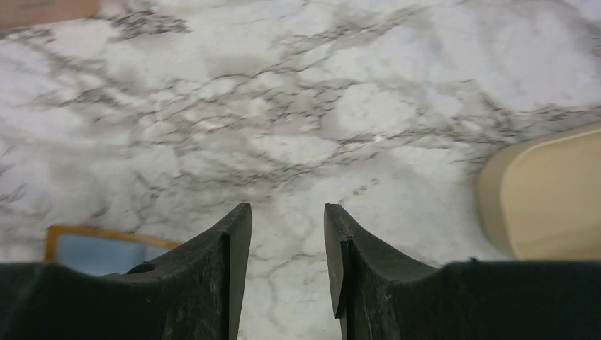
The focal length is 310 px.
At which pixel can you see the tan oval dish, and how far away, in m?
(546, 191), 0.260 m

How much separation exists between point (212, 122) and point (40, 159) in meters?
0.163

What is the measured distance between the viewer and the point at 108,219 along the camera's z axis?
0.276 meters

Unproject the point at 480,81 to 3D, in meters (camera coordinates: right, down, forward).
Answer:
(0.151, -0.077, 0.259)

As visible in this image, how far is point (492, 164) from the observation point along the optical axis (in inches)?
9.65

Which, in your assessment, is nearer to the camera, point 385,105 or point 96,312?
point 96,312

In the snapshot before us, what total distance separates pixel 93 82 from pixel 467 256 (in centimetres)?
36.4

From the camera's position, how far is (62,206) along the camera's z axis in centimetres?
27.7

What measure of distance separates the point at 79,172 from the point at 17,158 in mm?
59

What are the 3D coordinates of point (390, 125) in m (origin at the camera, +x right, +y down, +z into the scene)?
(0.075, -0.040, 0.263)

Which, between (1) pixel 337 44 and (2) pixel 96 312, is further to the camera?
(1) pixel 337 44

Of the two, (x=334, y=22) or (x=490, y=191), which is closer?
(x=490, y=191)

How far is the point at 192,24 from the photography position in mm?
265

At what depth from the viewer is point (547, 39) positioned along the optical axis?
255 mm

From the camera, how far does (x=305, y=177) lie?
268mm

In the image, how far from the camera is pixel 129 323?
0.048 meters

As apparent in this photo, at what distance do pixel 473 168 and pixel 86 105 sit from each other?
1.130ft

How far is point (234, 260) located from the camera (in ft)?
0.357
